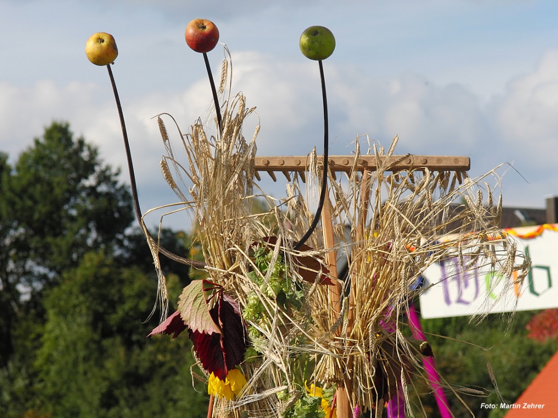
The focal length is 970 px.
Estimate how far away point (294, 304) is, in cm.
189.2
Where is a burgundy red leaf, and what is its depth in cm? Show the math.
Pixel: (222, 343)
Edge pixels: (213, 374), (232, 298)
Apparent span = sqrt((232 - 213)**2 + (374 - 298)**2) = 78 px
Real span ~ 15.6 cm
Distance from the camera = focal length * real span / apparent span = 970 * 15.6 / 78 = 194.0 cm
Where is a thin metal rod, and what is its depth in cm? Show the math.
Pixel: (135, 186)
Edge pixels: (106, 66), (173, 260)
Apparent span = sqrt((173 - 106)**2 + (260 - 66)**2) = 205 px
Real span ~ 41.3 cm
Distance from the camera = focal length * real span / apparent span = 970 * 41.3 / 205 = 195.4 cm
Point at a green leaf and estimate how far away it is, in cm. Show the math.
Pixel: (199, 306)
Edge pixels: (197, 280), (200, 332)
Apparent span = sqrt((200 - 197)**2 + (332 - 280)**2) = 52 px
Real span ~ 10.3 cm
Distance from the camera = focal length * real span / apparent span = 970 * 10.3 / 52 = 192.1 cm
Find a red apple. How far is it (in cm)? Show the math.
Pixel: (201, 35)
Edge pixels: (188, 23), (214, 46)
Apparent span = sqrt((214 - 188)**2 + (46 - 23)**2) = 35 px
Real span ~ 6.8 cm
Distance from the camera = focal length * real span / apparent span = 970 * 6.8 / 35 = 188.5 cm
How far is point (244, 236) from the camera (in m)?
1.98
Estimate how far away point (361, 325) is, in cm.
211.7
